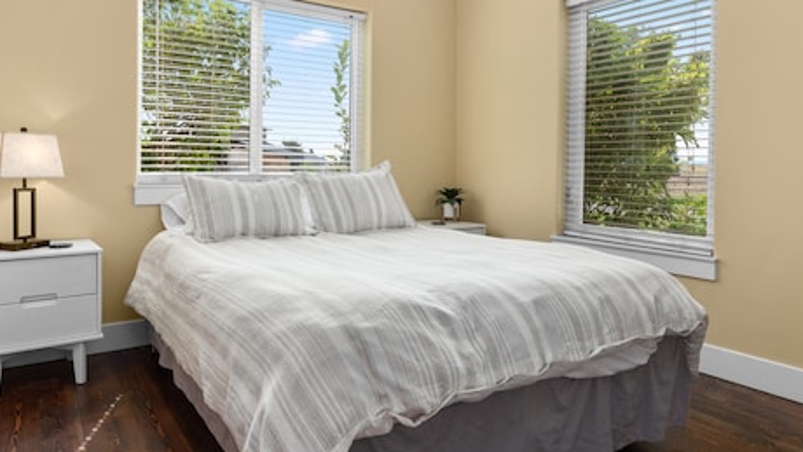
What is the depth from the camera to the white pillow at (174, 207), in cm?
315.6
